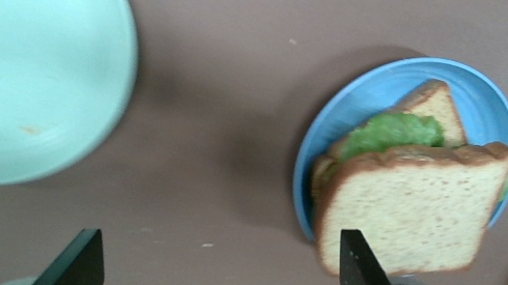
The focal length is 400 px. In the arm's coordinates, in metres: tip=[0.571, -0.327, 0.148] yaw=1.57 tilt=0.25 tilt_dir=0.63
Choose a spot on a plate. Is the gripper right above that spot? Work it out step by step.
Plate: pixel (24, 33)
Spot straight below the gripper: (204, 108)
Offset right in the picture ≈ -0.121 m
Offset up in the picture ≈ 0.066 m
Picture right, in the arm's axes = (cos(yaw), sin(yaw)) = (cos(1.57), sin(1.57)) = (0.001, 1.000)
Picture up, in the arm's axes = (-sin(yaw), cos(yaw)) = (-1.000, 0.001)
Move = offset right × picture right + offset up × picture up = -0.121 × (0.001, 1.000) + 0.066 × (-1.000, 0.001) = (-0.066, -0.121) m
New position = tip + move = (0.571, -0.327) + (-0.066, -0.121) = (0.505, -0.448) m
Length of the move = √((-0.066)² + (-0.121)²) = 0.138 m
Lined up (within 0.02 m)? 0.138 ≥ 0.02, so no
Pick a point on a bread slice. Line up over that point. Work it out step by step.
Bread slice: pixel (421, 202)
Spot straight below the gripper: (204, 108)
Offset right in the picture ≈ 0.150 m
Offset up in the picture ≈ -0.060 m
Picture right, in the arm's axes = (cos(yaw), sin(yaw)) = (cos(1.57), sin(1.57)) = (0.001, 1.000)
Picture up, in the arm's axes = (-sin(yaw), cos(yaw)) = (-1.000, 0.001)
Move = offset right × picture right + offset up × picture up = 0.150 × (0.001, 1.000) + (-0.060) × (-1.000, 0.001) = (0.060, 0.150) m
New position = tip + move = (0.571, -0.327) + (0.060, 0.150) = (0.631, -0.177) m
Length of the move = √(0.060² + 0.150²) = 0.162 m
Lined up before the move (within 0.02 m)? 0.162 ≥ 0.02, so no
